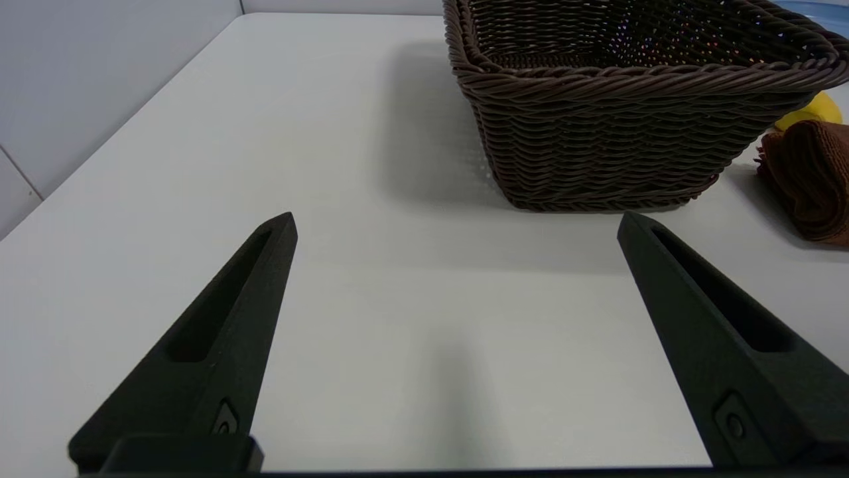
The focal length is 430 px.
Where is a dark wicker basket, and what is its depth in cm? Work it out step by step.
Pixel: (637, 133)
Edge pixels: (471, 106), (802, 106)
Size in the image = 802 - 471 = 331 px
Real size ≈ 16.2 cm
Depth = focal length × real size / size in the image = 430 × 16.2 / 331 = 21.0 cm
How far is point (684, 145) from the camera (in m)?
0.232
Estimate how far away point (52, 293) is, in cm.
22.9
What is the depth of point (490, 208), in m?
0.288
